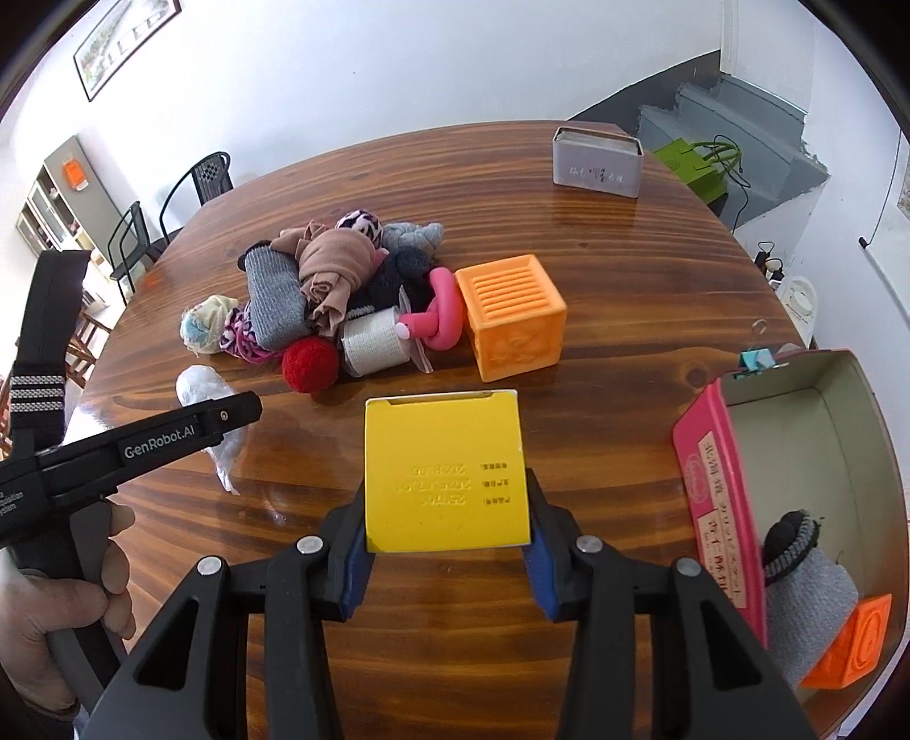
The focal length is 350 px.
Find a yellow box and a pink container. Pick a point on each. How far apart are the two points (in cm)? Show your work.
Yellow box: at (447, 473), depth ≈ 8.9 cm
Pink container: at (720, 496), depth ≈ 12.5 cm
Difference across the image ≈ 13.5 cm
Depth difference = 12.5 - 8.9 = 3.6 cm
Total distance = √(difference across the image² + depth difference²) = √(13.5² + 3.6²) = 14.0 cm
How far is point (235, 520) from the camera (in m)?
0.199
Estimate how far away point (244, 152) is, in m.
1.527
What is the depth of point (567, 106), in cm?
123.7
